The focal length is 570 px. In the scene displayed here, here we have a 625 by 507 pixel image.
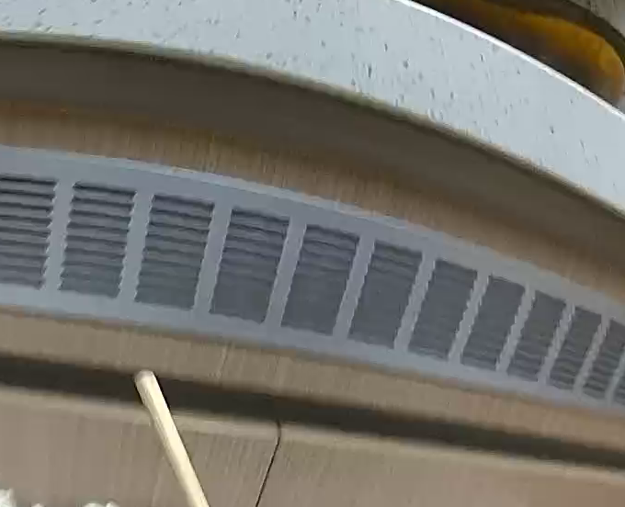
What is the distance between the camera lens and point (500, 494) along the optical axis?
0.372 metres

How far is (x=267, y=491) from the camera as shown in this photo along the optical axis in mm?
322

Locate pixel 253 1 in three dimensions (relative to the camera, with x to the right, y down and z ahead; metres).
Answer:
(-0.019, -0.110, 0.226)

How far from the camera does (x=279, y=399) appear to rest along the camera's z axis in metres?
0.313

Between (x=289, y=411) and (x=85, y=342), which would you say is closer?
(x=85, y=342)

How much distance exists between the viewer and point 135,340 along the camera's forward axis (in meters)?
0.274

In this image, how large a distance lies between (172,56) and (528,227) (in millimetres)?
211

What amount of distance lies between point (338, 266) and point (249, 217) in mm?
53

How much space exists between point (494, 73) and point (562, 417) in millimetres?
238

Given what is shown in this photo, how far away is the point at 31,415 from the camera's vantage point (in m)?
0.270

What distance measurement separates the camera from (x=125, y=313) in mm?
268

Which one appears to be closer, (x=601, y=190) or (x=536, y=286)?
(x=601, y=190)

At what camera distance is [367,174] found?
28.4 centimetres

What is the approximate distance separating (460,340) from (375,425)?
75 millimetres

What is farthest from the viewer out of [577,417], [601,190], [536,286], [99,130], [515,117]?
[577,417]

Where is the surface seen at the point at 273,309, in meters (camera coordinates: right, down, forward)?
(-0.020, 0.029, 0.289)

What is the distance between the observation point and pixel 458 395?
33.5cm

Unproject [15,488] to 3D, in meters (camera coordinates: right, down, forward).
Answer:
(-0.173, 0.133, 0.276)

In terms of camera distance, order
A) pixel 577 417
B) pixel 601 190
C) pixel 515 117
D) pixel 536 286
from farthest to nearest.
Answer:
pixel 577 417 → pixel 536 286 → pixel 601 190 → pixel 515 117

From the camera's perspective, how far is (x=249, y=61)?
23.3 centimetres

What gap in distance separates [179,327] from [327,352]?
8.1 cm

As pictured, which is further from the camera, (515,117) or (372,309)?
(372,309)

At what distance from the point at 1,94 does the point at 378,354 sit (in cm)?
23.5
